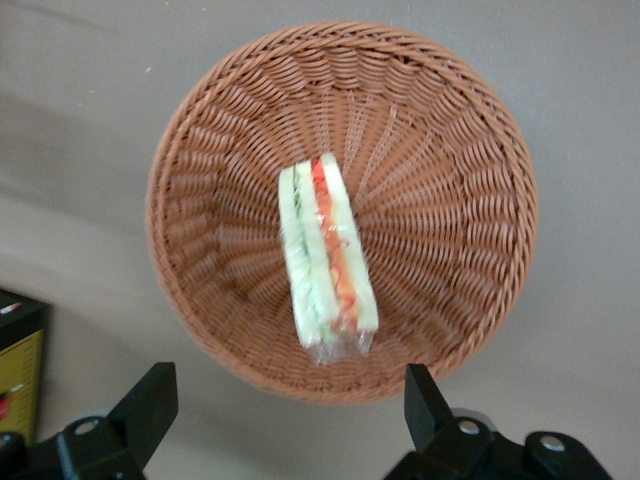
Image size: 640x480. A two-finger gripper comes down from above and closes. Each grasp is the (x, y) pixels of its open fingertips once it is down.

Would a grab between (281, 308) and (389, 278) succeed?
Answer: Yes

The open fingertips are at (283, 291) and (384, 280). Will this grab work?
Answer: Yes

